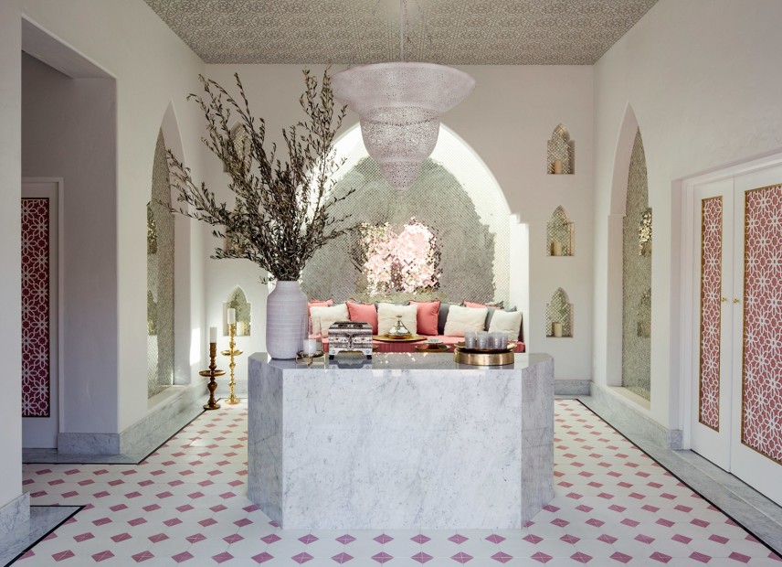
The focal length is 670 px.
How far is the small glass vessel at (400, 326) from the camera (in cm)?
742.2
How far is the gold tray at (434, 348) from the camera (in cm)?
666.4
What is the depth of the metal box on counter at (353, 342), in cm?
392.4
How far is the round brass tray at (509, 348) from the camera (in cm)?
381.9
